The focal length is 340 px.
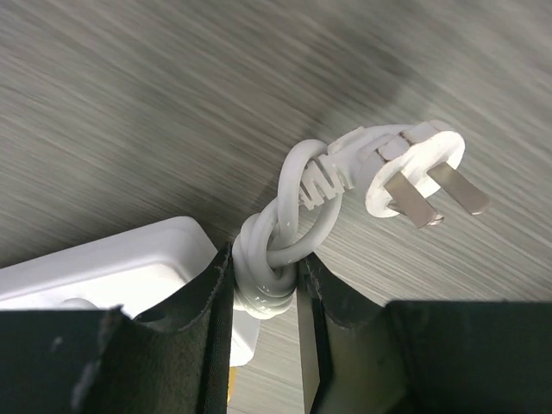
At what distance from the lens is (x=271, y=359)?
242 mm

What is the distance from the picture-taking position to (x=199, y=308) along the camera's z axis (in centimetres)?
8.0

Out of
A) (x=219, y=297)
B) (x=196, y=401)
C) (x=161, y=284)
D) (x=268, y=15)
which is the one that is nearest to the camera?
(x=196, y=401)

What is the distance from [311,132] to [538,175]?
0.323 feet

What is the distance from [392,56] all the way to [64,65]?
0.123 metres

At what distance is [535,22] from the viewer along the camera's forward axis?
11.0 centimetres

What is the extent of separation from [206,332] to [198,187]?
0.103 meters

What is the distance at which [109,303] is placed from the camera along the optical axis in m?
0.155

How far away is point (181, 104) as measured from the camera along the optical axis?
0.135 meters

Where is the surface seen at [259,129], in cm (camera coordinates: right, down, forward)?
(-0.7, -3.2, 13.9)

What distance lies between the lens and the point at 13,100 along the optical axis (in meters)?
0.138

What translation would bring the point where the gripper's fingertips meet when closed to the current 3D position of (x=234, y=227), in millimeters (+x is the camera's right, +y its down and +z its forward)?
(-18, -9, 21)

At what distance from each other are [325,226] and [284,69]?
6.0 cm

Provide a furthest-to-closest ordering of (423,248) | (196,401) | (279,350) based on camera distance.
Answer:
1. (279,350)
2. (423,248)
3. (196,401)

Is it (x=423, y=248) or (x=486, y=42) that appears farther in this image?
(x=423, y=248)

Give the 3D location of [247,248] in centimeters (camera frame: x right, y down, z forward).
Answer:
(-1.1, 1.5, 12.4)

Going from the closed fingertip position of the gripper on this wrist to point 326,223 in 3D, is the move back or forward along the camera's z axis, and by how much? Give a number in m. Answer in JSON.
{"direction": "back", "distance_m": 0.021}

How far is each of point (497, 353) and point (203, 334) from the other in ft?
0.147

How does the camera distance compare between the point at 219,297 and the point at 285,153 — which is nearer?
the point at 219,297

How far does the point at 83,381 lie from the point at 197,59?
11.8cm

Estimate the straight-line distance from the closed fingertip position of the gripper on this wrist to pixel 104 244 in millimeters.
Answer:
77

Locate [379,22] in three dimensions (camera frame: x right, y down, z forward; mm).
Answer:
(34, -63, 113)

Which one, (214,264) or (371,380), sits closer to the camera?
(371,380)

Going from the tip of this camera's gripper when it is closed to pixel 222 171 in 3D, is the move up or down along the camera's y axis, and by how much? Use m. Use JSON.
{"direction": "up", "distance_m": 0.035}

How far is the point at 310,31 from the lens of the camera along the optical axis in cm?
11.6

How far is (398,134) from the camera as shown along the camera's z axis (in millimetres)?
106

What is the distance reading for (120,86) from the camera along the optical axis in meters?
0.132
